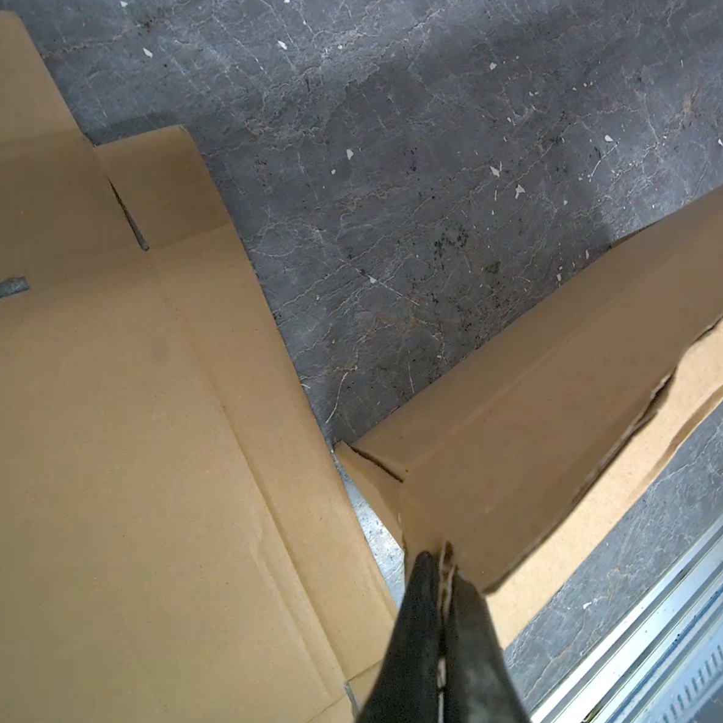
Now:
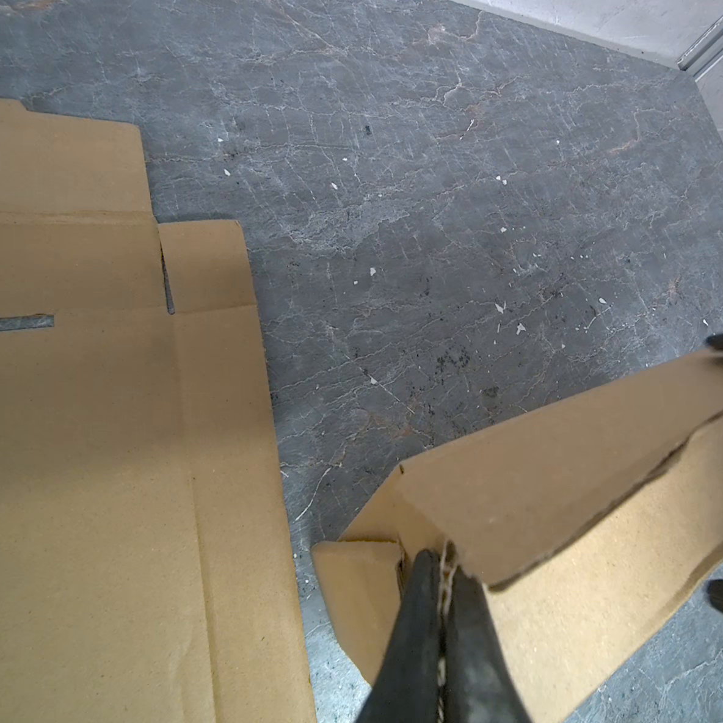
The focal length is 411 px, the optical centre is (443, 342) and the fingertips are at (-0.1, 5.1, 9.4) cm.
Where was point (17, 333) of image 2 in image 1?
out of view
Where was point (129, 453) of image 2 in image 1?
[157, 396]
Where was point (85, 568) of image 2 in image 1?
[156, 495]
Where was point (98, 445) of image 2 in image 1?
[125, 395]
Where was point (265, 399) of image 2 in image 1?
[269, 321]
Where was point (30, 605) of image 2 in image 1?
[122, 531]
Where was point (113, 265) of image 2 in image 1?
[62, 206]
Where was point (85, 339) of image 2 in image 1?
[68, 296]
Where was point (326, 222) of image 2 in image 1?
[284, 99]
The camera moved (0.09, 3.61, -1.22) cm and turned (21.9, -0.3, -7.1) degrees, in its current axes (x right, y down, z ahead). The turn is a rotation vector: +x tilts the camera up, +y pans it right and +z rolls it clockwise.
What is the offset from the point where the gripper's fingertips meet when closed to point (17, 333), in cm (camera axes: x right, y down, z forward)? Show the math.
Same point in image 1: out of view, so can't triangulate
Estimated depth ≈ 20.8 cm
Right of the camera = (x − centre x) × depth ÷ focal length = (17 − 443) × 20.8 ÷ 411 = -21.6 cm
Down from the camera = (y − centre y) × depth ÷ focal length = (333 − 342) × 20.8 ÷ 411 = -0.5 cm
From the fingertips = (right, down, depth) − fingertips = (-21.6, -0.5, 20.8) − (-0.1, 5.1, 9.4) = (-21.5, -5.6, 11.4) cm
Would closing now pinch that exact spot? no
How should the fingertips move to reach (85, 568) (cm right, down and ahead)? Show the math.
Same point in image 1: (156, 495)
Lens distortion: small
With the camera's turn undone = (156, 495) rotated by (-21.9, 0.3, 7.1) degrees = (59, 663)
Disparity in y = 663 − 568 = 95 px
Pixels from centre = 663 − 342 = 321 px
Depth = (focal length × move down − pixels from centre × move ahead) ÷ disparity = (411 × 3.61 − 321 × (-1.22)) ÷ 95 = (1483.71 − (-391.62)) ÷ 95 = 1875.33 ÷ 95 = 19.7 cm
Right of the camera ≈ -17.2 cm
Down from the camera ≈ 10.2 cm
From the fingertips = (right, down, depth) − fingertips = (-17.2, 10.2, 19.7) − (-0.1, 5.1, 9.4) = (-17.1, 5.1, 10.3) cm
Would closing now pinch that exact spot? no
